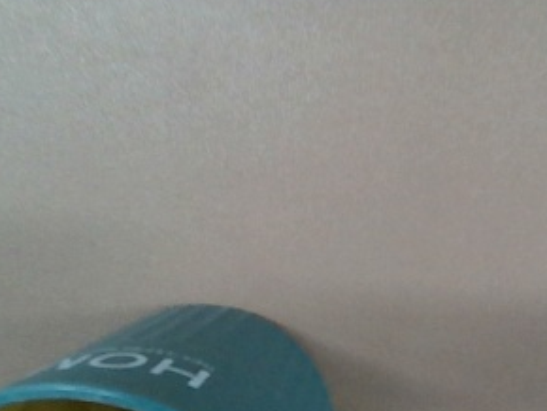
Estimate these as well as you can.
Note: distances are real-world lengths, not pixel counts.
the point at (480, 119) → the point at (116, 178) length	10.3 cm
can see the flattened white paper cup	no
